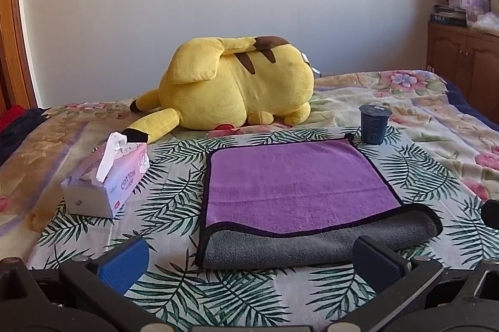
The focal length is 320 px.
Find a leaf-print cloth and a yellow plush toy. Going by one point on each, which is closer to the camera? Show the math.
Leaf-print cloth: pixel (173, 194), depth ≈ 47.6 cm
Yellow plush toy: pixel (241, 83), depth ≈ 72.8 cm
Compare the depths: 47.6 < 72.8
Closer: leaf-print cloth
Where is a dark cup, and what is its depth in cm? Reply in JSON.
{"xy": [375, 124], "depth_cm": 58.2}
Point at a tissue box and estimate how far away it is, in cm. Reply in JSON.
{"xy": [107, 179], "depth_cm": 41.2}
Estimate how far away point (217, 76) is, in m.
0.702
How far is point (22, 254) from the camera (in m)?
0.356
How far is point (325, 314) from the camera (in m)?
0.267
